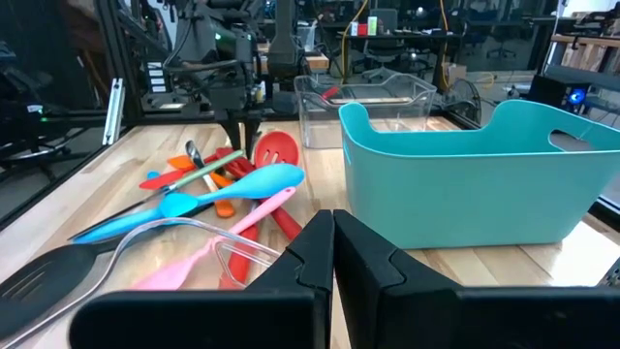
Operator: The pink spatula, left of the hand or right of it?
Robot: left
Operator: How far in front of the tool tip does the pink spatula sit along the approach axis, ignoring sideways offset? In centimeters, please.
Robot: 14.2 cm
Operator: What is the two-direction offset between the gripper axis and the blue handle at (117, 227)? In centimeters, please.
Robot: left by 22.0 cm, down by 12.1 cm
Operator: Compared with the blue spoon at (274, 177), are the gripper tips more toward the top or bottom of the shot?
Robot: bottom
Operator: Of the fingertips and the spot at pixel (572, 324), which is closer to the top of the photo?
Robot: the fingertips
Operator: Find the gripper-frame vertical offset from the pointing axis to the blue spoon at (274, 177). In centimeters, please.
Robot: down by 8.9 cm
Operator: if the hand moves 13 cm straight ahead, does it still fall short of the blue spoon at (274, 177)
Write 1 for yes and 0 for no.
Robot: 1
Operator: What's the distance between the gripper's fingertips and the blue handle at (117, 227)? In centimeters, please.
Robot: 32.5 cm
